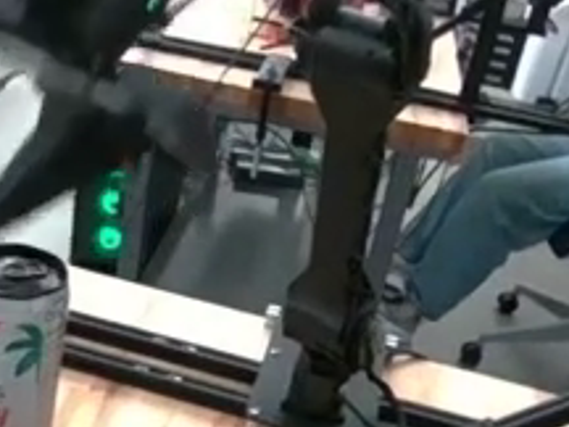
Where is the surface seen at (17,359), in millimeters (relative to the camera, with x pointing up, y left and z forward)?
(-74, 136, 420)

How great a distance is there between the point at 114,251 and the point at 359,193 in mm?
1692

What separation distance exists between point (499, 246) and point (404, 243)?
232mm

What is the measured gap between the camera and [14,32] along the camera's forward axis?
0.366 m

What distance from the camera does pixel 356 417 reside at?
0.857 meters

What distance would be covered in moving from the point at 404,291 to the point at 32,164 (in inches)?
73.97

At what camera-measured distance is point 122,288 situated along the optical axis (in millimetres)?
1025

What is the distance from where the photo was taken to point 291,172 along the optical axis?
2901 millimetres

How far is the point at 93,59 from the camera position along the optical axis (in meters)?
0.361

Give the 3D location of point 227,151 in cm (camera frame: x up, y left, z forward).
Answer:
(20.9, 19.9, 291.8)

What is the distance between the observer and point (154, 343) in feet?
3.040

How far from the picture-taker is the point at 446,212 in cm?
205.6

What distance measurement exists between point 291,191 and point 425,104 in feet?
3.561

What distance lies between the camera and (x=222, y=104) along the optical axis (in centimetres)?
183.8

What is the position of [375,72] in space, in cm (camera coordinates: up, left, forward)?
(10.2, -6.4, 63.5)

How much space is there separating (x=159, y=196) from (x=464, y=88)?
0.885 meters

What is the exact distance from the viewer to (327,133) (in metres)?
0.687

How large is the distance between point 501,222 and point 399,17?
1.429m
